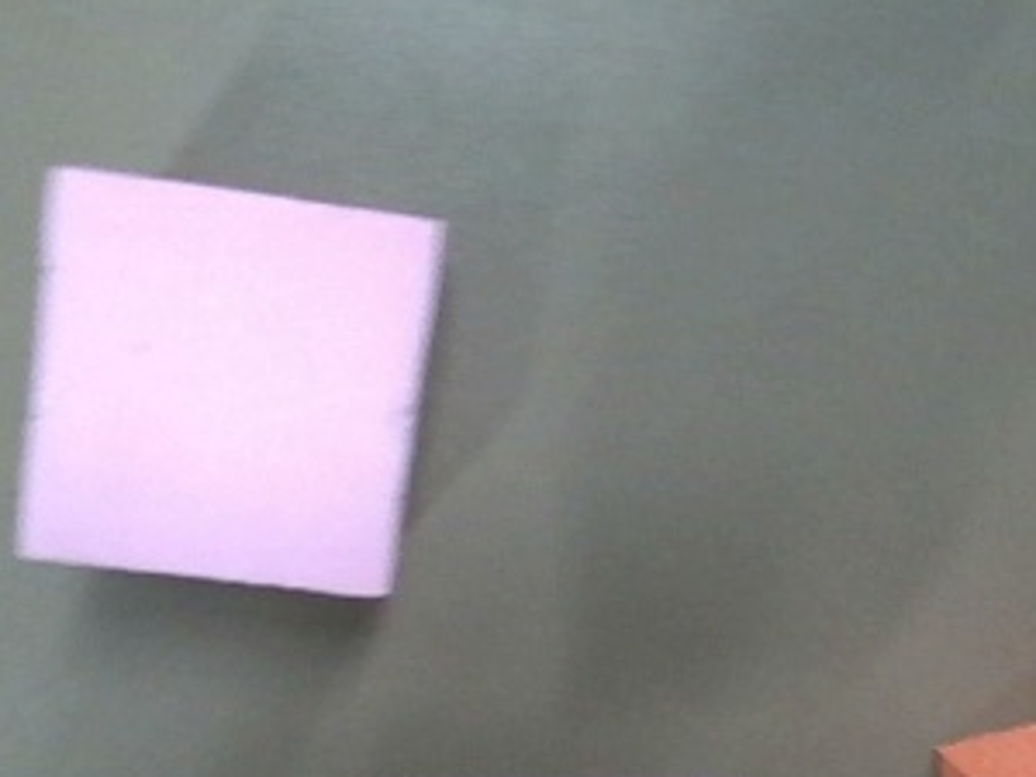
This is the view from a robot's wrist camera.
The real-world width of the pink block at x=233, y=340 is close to 6 cm.
